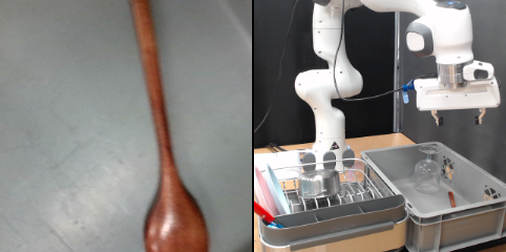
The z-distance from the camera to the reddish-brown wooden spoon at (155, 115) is 30 cm.
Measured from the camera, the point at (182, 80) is 31 cm away.
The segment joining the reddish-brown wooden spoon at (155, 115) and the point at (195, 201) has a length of 6 cm.
